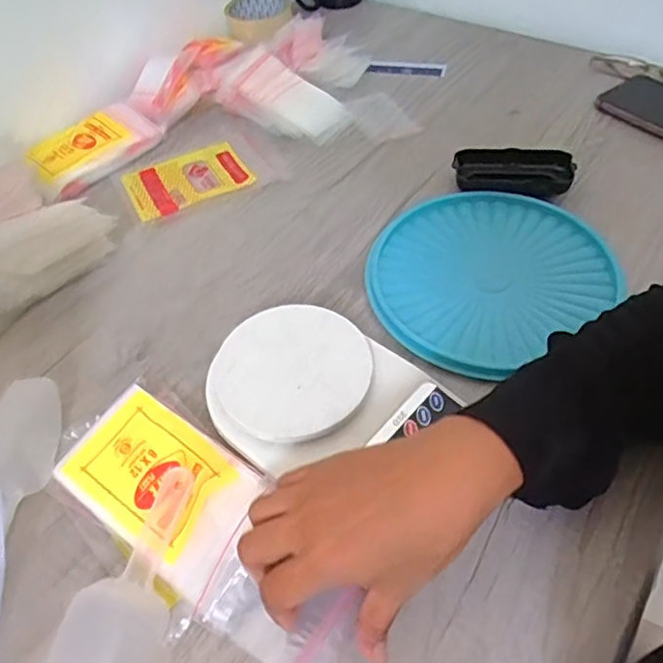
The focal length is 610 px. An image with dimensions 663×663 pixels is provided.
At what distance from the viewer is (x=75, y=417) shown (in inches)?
18.45

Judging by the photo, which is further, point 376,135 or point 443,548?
point 376,135

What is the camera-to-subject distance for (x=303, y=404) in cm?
41.9

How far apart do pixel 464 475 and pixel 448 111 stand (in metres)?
0.502

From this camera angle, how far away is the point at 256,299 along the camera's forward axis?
53.3cm

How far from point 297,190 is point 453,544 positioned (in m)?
0.406

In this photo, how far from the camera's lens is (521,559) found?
14.99 inches

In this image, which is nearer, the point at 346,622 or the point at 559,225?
the point at 346,622

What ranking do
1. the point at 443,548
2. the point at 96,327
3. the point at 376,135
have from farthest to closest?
1. the point at 376,135
2. the point at 96,327
3. the point at 443,548

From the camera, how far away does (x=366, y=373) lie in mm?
435

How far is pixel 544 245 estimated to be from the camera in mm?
547

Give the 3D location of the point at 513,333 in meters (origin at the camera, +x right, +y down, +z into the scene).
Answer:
(0.143, 0.001, 0.482)

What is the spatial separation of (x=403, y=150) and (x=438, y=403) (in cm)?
33.1

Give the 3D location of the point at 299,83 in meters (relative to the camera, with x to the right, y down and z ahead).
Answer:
(-0.035, -0.271, 0.657)

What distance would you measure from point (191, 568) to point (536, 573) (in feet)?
0.696

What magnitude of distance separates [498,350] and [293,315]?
15.9 centimetres

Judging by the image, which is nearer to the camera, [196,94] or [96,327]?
[96,327]

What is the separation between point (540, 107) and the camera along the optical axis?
0.668 meters

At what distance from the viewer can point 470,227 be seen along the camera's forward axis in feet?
1.843

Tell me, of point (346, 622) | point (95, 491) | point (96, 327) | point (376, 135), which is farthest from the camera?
point (376, 135)

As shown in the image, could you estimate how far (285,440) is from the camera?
41.1 centimetres

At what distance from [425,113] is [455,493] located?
0.498 meters

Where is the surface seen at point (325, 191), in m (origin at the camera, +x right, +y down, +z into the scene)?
(-0.006, -0.143, 0.616)
